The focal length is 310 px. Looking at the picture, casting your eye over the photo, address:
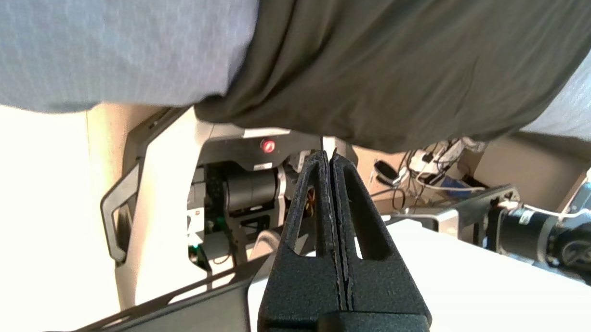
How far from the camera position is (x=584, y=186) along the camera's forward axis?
3.343ft

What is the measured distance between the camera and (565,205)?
3.498 ft

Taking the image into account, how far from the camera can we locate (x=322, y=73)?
0.22 meters

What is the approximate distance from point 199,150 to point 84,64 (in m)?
0.39

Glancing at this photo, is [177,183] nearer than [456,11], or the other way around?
[456,11]

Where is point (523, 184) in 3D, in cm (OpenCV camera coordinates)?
(88.1, 7.2, 118.2)

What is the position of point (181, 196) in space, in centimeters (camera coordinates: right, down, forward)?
(-20.8, 5.6, 57.1)

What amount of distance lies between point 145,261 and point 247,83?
51.6 cm

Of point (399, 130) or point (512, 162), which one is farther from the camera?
point (512, 162)

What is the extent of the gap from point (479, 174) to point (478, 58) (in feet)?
3.92

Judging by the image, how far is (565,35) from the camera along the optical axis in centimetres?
33.8

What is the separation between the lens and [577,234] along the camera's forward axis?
1.481 ft

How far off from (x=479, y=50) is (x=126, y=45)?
0.966 ft

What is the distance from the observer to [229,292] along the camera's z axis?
296 millimetres

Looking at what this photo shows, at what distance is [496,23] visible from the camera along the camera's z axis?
28.0cm

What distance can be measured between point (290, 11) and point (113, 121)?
65.1cm

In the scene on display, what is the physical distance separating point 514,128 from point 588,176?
856 millimetres

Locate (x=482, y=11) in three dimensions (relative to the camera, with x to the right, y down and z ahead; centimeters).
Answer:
(15.9, -13.1, 26.3)

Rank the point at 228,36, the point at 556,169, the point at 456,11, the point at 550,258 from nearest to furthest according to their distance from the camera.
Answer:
the point at 228,36
the point at 456,11
the point at 550,258
the point at 556,169

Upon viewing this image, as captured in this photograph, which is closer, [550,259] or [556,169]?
[550,259]

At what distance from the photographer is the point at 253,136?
0.61m

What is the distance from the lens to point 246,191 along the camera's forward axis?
700mm

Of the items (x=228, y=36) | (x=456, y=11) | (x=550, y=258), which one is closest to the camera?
(x=228, y=36)
